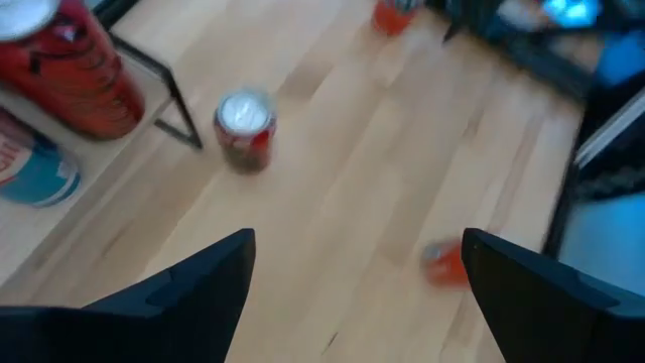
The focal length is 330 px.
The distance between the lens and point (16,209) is 245 millimetres.
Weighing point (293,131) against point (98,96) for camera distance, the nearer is point (98,96).
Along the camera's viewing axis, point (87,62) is 188 millimetres out.
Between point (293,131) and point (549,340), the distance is 423 millimetres.
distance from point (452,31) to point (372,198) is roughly 348 millimetres
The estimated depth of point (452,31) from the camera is 574 millimetres.
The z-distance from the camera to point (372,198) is 464 millimetres.
